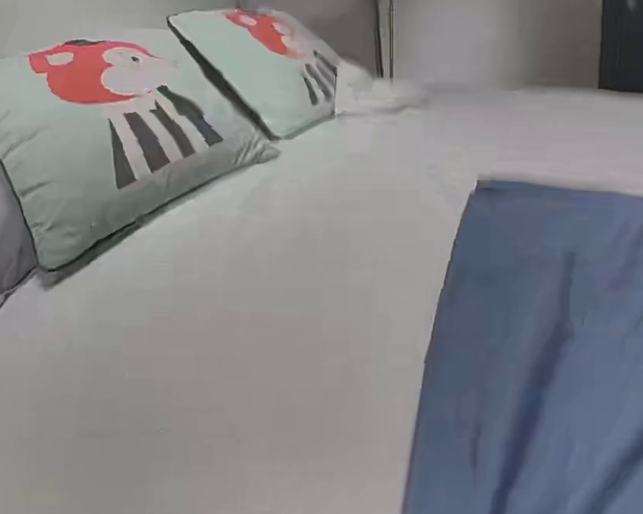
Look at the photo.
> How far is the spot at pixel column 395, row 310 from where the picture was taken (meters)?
Relative to the camera, the spot at pixel column 395, row 310 sits at a depth of 0.284 meters.
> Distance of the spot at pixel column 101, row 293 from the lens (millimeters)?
The spot at pixel column 101, row 293 sits 427 millimeters from the camera.
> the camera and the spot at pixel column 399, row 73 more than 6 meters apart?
Nope.
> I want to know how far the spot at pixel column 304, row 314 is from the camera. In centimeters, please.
In camera coordinates, the spot at pixel column 304, row 314 has a depth of 30.5 centimeters.
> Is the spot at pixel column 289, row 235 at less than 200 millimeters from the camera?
Nope.
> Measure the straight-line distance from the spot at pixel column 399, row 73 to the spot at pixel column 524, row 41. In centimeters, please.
From the spot at pixel column 399, row 73 to the spot at pixel column 524, row 41 it is 78.7 centimeters.
